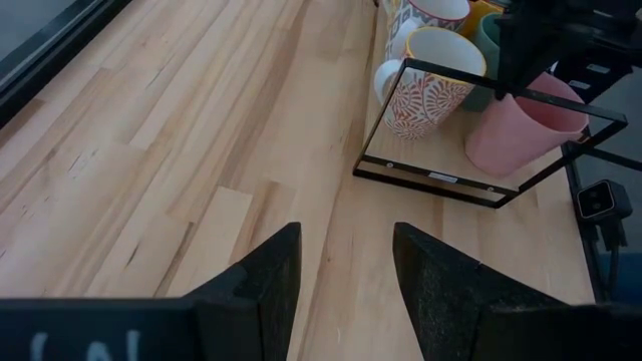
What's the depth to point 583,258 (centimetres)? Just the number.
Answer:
41.8
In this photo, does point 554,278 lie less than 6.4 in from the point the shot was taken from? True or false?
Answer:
false
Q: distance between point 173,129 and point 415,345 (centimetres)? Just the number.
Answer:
37.2
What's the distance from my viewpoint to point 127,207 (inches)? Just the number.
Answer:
13.6
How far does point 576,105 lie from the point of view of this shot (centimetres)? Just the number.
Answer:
27.6
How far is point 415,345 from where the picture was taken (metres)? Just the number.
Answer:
0.328
